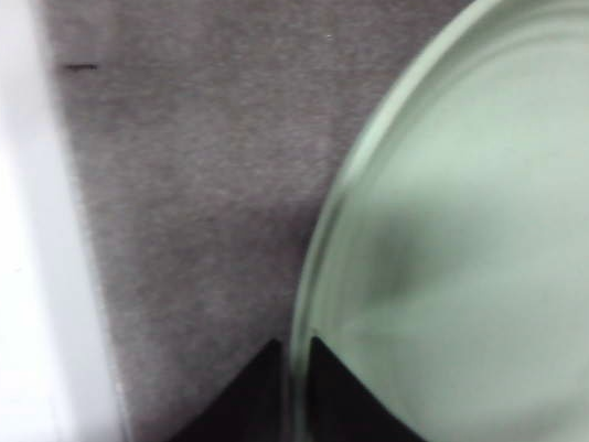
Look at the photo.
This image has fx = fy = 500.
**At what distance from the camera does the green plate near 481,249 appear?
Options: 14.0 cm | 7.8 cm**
14.0 cm

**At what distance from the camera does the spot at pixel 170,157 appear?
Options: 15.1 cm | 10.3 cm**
15.1 cm

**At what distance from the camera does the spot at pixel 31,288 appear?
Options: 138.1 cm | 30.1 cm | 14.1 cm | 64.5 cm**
14.1 cm

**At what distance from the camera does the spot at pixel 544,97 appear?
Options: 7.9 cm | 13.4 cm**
13.4 cm

